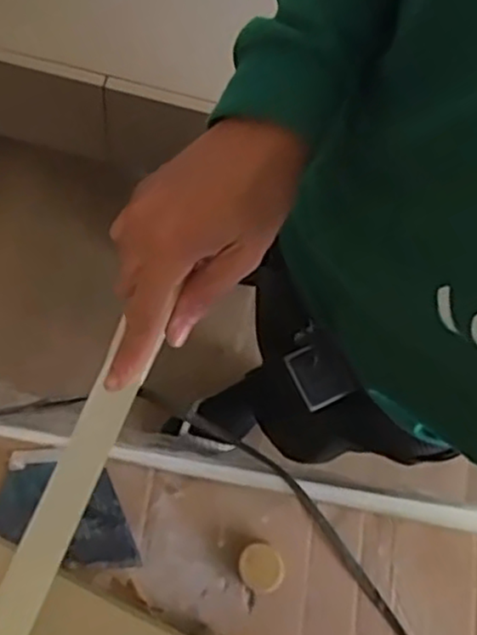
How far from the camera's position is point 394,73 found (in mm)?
363

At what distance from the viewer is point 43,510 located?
1.262 ft

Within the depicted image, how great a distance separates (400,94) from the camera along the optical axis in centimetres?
36.2

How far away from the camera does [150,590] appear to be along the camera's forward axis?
24.35 inches

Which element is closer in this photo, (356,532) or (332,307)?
(332,307)

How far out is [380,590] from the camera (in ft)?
2.165

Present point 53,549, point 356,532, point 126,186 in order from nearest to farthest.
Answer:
point 53,549
point 356,532
point 126,186

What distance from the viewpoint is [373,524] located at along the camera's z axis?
66.5 cm

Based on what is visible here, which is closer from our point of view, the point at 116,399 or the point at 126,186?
the point at 116,399

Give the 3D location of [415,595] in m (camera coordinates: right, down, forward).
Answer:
(0.146, 0.234, 0.660)

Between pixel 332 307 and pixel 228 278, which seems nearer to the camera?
pixel 228 278

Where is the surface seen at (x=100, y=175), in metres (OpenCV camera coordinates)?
(-0.296, -0.306, 1.404)

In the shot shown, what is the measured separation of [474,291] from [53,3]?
0.961 metres

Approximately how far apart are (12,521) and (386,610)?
1.090ft

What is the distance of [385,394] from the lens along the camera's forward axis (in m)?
0.564

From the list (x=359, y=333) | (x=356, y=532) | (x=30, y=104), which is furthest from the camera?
(x=30, y=104)

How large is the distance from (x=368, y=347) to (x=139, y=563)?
277 millimetres

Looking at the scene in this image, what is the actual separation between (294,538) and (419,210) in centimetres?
36.7

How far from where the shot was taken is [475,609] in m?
0.663

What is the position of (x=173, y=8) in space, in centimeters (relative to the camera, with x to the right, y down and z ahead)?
(-11.2, -54.5, 112.8)

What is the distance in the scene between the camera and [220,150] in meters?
0.367

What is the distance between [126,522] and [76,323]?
0.819 metres

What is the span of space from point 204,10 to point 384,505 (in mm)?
862
